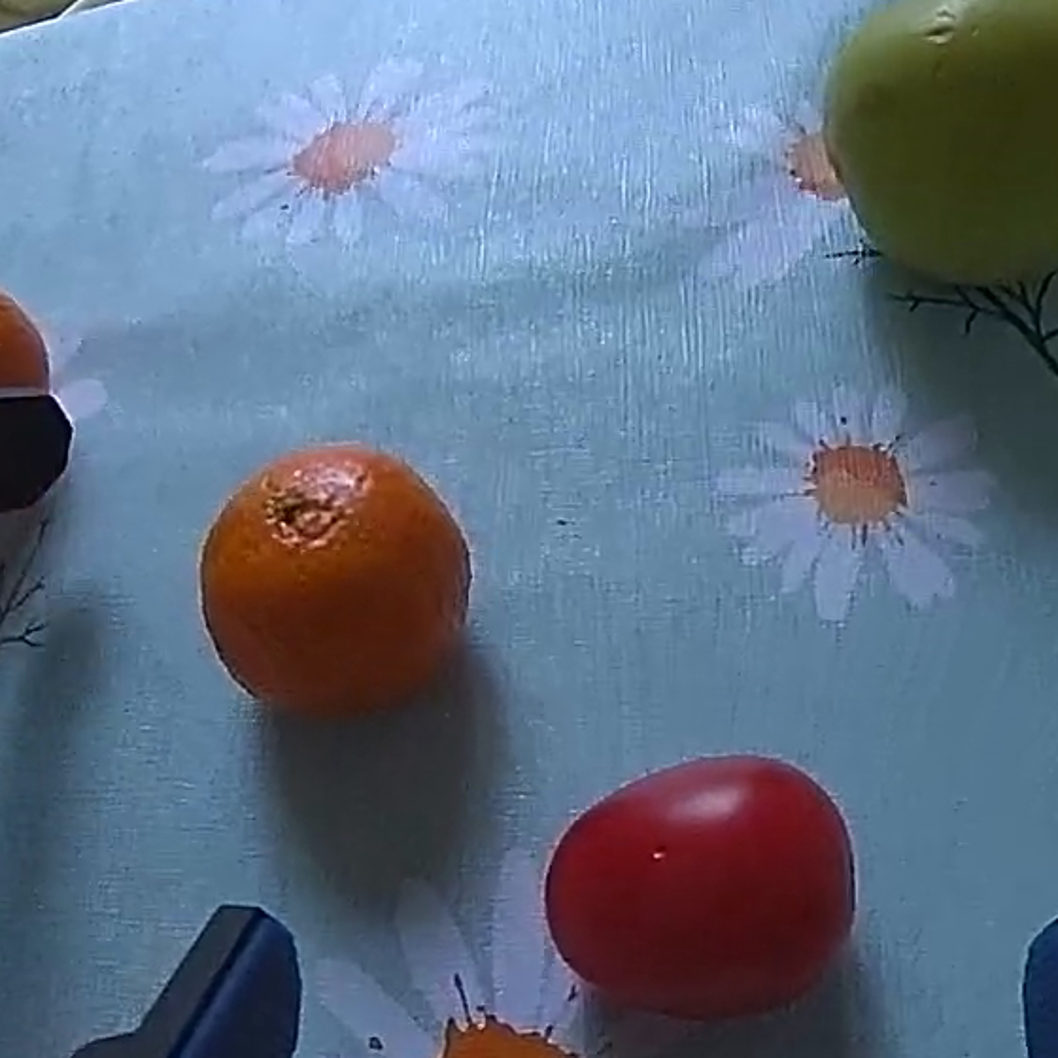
If objects are stored in an array ordered by image column, with index 0 at the left, which gets the last index: the green fruit at pixel (981, 110) or the red tomato at pixel (698, 894)?
(A) the green fruit
(B) the red tomato
(A)

When passing the green fruit at pixel (981, 110) over to the red tomato at pixel (698, 894), does the object travel rightward in the photo?
(A) no
(B) yes
(A)

